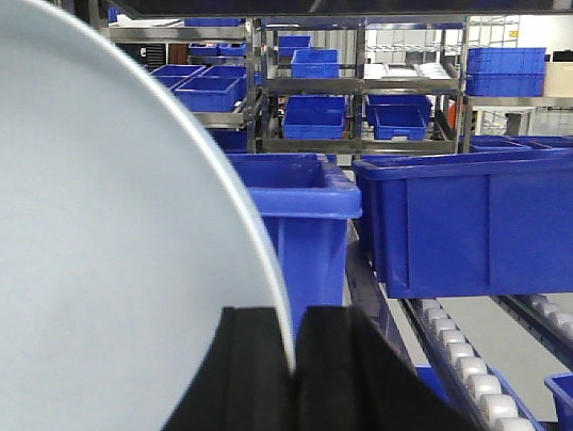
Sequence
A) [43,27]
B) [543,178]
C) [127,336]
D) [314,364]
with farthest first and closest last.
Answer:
1. [543,178]
2. [127,336]
3. [43,27]
4. [314,364]

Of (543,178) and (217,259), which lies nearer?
(217,259)

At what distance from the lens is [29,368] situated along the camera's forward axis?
0.16 meters

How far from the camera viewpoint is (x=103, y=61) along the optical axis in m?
0.12

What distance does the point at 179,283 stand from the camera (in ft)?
0.45

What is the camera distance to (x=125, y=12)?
112.8 cm

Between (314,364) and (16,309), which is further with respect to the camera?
(16,309)

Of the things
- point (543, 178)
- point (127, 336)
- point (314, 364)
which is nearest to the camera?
point (314, 364)

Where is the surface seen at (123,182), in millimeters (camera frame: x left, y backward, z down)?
(41, -135, -8)

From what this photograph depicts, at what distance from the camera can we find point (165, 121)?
0.414ft

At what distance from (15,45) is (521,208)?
66.7 centimetres

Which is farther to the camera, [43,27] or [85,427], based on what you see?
[85,427]

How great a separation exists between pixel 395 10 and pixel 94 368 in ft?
3.76

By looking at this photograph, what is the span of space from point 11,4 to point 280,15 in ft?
3.65

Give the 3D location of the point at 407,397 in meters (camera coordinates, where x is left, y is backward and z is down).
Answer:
(-0.018, -0.080, 0.026)

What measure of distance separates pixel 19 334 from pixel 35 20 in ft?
0.29

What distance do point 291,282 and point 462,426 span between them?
249 mm

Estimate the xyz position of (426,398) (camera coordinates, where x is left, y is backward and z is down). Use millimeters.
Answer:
(-20, -80, 27)

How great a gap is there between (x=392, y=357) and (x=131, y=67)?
7.8 centimetres

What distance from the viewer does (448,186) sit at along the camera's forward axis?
0.68 meters

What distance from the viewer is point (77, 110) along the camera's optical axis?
130 mm

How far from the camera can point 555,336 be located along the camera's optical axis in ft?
2.11

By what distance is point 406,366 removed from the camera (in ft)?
0.29
